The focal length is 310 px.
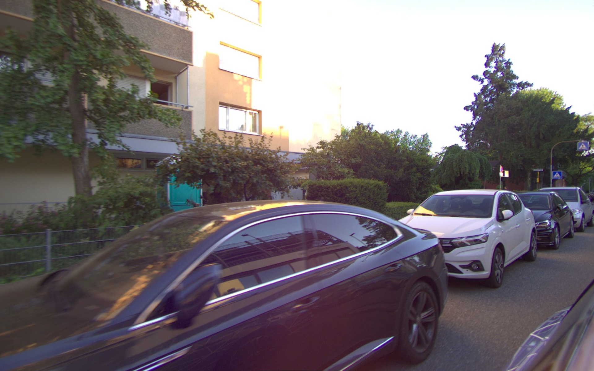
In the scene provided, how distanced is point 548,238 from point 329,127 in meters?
14.4

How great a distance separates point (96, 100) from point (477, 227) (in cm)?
691

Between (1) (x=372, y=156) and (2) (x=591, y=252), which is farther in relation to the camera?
(1) (x=372, y=156)

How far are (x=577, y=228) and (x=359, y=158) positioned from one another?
7.29 meters

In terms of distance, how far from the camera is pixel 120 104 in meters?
5.50

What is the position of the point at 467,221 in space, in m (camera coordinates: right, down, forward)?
(2.81, 0.62, 4.95)

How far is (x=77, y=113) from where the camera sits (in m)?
6.40

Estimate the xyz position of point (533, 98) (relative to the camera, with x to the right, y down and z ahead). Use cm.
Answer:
(2813, -940, 3593)

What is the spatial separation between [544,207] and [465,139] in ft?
127

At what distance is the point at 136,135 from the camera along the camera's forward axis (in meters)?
9.53

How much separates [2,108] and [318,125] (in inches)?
625

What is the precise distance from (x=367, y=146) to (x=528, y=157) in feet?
107

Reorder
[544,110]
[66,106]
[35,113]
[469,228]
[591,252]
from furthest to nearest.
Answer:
[544,110], [591,252], [66,106], [35,113], [469,228]

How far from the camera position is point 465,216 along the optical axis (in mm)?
5189

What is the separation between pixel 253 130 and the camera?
16.1 metres

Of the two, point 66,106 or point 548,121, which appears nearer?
point 66,106

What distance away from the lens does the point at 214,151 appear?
6480 mm

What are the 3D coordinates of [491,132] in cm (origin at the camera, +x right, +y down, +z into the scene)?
(2431, -587, 3755)

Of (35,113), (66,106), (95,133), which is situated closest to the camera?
(35,113)

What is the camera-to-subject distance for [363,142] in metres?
12.6

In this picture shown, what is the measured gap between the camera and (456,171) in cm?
3528

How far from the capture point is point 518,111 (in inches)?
1442

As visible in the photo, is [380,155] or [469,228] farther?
[380,155]
